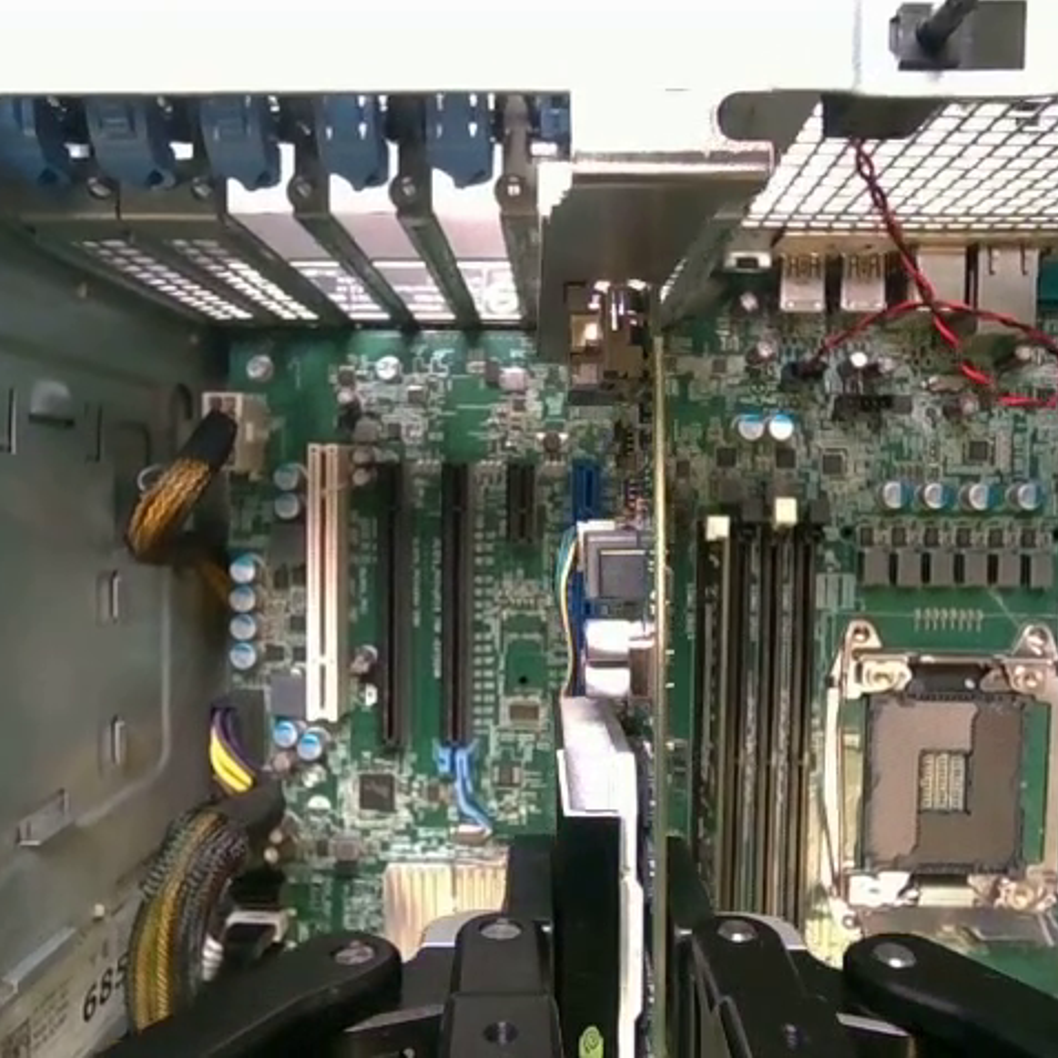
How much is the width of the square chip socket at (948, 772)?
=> About 1.9 inches, judging by the image.
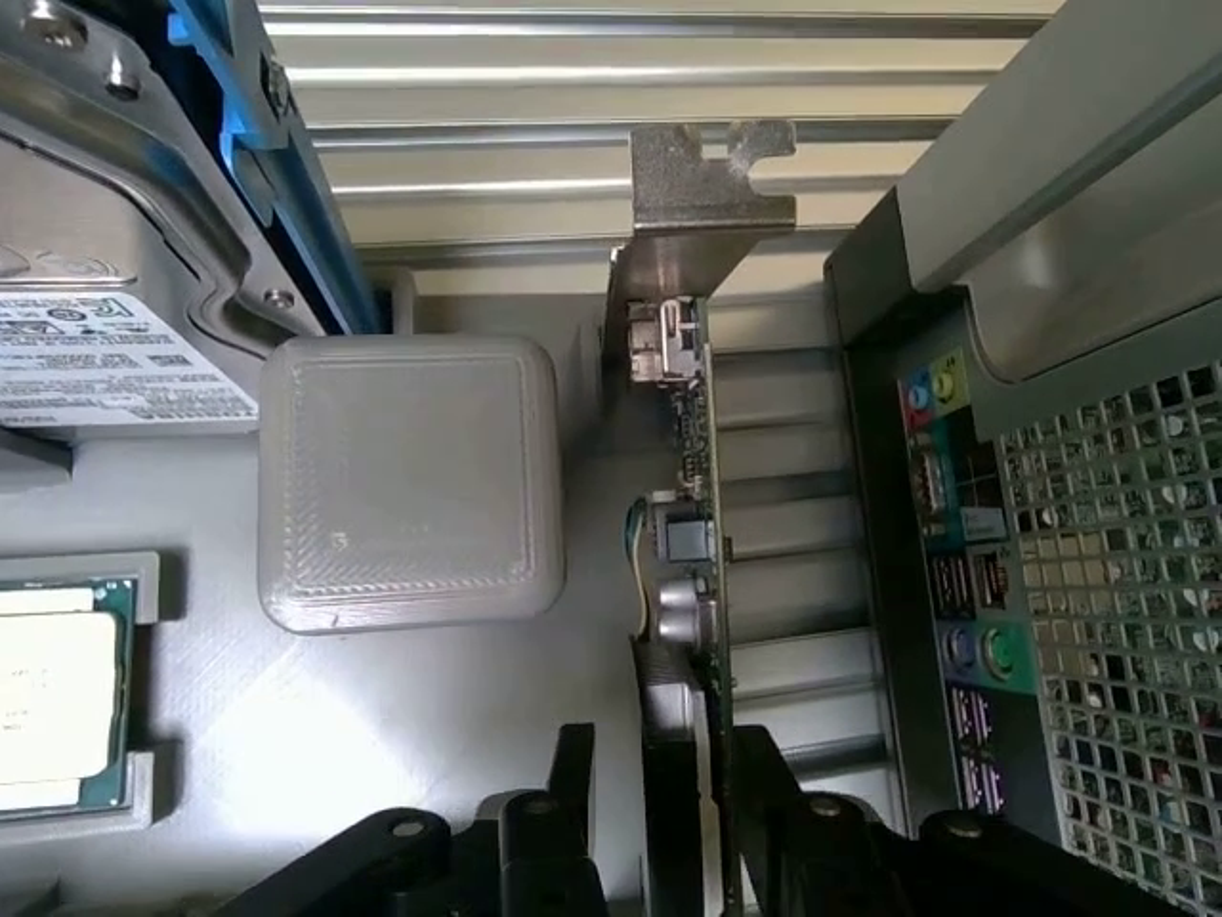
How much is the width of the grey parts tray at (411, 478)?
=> About 1.1 inches, judging by the image.
